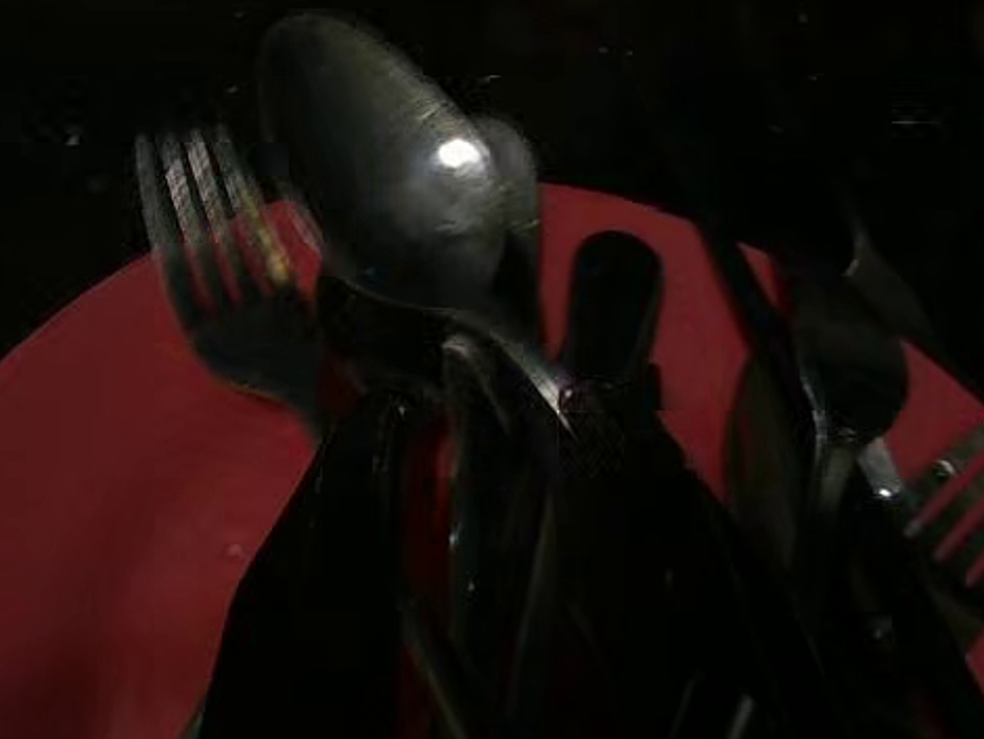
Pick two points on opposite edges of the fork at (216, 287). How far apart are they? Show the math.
Actual size ≈ 2.2 cm
Opposite edges: (172, 307), (287, 257)
Apparent size = √((287 - 172)² + (307 - 257)²) = 125 px
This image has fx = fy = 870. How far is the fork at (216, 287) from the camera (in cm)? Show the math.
Depth = focal length · actual size / apparent size = 870 · 2.2 / 125 = 15.3 cm
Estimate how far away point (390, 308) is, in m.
0.13
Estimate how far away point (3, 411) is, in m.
0.14
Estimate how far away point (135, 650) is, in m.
0.13
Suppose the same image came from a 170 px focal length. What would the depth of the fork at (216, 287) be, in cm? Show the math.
Depth = focal length · actual size / apparent size = 170 · 2.2 / 125 = 3.0 cm
